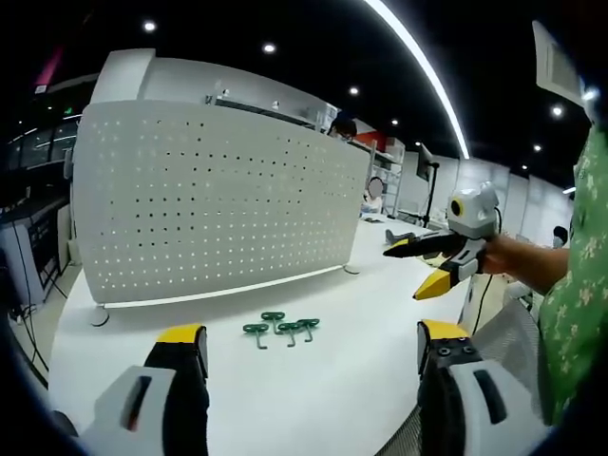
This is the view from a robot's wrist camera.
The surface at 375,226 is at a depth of 1.40 meters.
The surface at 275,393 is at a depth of 0.20 meters.
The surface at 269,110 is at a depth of 2.13 meters.
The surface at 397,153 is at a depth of 4.54 meters.
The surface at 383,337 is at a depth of 0.33 meters.
